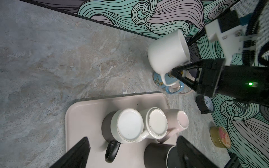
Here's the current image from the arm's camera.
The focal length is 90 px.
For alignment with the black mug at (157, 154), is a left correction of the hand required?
nope
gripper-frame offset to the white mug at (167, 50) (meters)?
0.087 meters to the right / 0.059 meters up / 0.177 meters forward
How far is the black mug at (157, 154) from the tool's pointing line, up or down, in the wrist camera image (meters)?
0.184 meters down
